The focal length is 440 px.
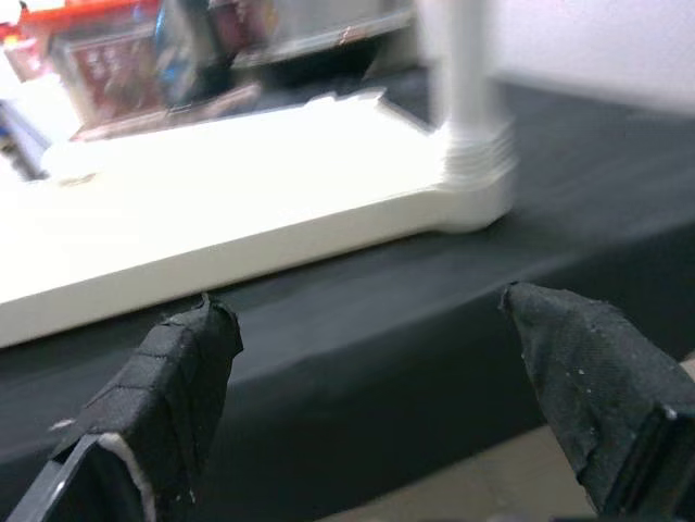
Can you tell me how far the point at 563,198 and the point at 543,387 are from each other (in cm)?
21.9

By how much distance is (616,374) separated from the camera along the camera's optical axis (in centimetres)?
6.8

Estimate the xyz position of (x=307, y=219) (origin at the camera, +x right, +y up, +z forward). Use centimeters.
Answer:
(-2.4, 2.5, 26.3)

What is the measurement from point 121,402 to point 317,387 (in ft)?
0.489

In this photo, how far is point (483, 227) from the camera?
26.2 cm

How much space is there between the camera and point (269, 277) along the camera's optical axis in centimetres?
25.8

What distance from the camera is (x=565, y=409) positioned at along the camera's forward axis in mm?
83

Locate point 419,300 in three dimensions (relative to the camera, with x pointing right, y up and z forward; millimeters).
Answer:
(36, -20, 224)

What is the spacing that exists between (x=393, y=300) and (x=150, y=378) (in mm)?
167

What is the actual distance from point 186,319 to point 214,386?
0.58 inches

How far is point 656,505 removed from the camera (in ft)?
0.207

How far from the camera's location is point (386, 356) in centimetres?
21.3

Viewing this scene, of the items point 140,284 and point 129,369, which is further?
point 140,284

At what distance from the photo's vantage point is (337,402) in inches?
8.34

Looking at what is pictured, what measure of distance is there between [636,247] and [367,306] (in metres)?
0.149

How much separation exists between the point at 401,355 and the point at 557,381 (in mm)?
131

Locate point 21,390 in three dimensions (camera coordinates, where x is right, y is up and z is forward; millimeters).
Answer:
(-168, -66, 224)

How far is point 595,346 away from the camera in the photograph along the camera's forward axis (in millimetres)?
73

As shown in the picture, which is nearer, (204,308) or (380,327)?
(204,308)

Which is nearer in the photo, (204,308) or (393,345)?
(204,308)

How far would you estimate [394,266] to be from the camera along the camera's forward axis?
0.247 m
